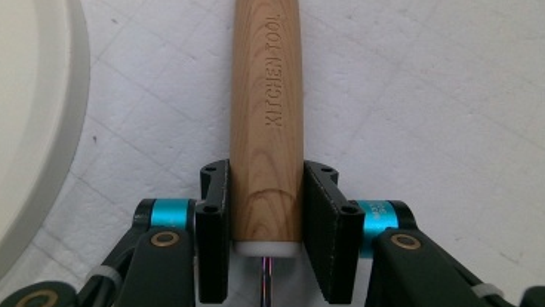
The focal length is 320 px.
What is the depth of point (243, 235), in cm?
8.2
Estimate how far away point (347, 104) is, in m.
0.116
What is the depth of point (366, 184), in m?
0.110
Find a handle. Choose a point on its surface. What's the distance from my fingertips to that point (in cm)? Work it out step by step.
Where the fingertips would meet: at (263, 196), depth ≈ 11.4 cm
Handle: at (267, 86), depth ≈ 8.7 cm
Forward = object depth - fingertip depth = 8.7 - 11.4 = -2.7 cm
Right of the fingertips ≈ -0.1 cm
Down from the fingertips ≈ -3.1 cm
Total distance = sqrt(forward^2 + right^2 + down^2) = sqrt((-2.7)^2 + (-0.1)^2 + (-3.1)^2) = 4.1 cm
